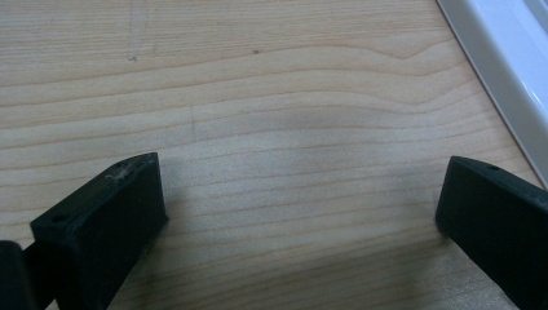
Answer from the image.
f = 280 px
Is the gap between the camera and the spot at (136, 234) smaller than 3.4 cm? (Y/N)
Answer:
N
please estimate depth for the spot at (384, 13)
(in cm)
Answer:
Looks like 13.9 cm.
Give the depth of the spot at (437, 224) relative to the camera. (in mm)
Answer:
Roughly 96 mm.
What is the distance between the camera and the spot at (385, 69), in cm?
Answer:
Around 12.4 cm.
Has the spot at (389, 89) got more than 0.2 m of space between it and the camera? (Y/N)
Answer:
N
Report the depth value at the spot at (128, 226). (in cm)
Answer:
It's roughly 6.8 cm from the lens.
